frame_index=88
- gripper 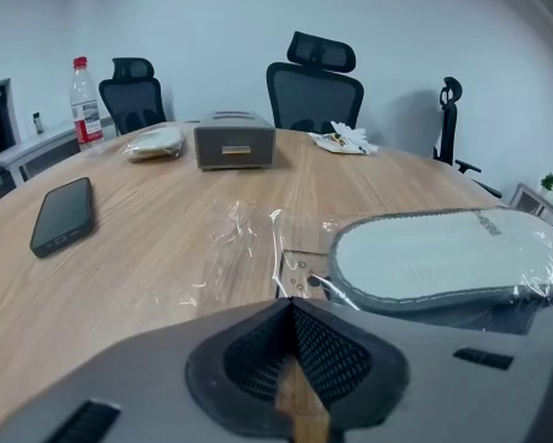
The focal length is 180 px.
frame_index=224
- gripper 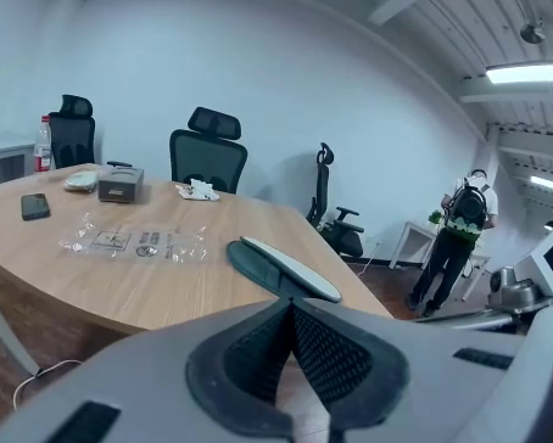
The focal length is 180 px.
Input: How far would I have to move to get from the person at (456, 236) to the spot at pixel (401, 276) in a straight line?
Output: 1346 mm or so.
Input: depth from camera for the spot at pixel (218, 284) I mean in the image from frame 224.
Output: Around 317 mm.
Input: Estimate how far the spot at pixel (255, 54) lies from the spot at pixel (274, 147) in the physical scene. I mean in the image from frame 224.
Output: Around 885 mm, point to point.
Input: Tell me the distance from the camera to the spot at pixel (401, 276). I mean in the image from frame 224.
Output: Looks like 2367 mm.
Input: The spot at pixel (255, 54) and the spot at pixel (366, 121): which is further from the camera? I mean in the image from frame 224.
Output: The spot at pixel (366, 121), I'd say.
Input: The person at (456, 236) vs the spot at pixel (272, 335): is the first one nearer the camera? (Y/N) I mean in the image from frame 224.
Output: N
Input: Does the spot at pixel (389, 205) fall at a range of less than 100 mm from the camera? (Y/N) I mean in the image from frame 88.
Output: N
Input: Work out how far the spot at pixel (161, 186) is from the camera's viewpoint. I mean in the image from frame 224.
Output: It's about 719 mm away.
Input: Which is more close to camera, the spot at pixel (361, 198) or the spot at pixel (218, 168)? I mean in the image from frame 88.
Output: The spot at pixel (361, 198) is closer.
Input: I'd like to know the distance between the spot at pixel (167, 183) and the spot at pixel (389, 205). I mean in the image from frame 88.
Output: Estimated: 305 mm.
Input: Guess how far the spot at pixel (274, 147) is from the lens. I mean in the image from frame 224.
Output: Estimated at 1616 mm.
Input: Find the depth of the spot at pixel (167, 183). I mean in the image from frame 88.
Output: About 227 mm from the camera.
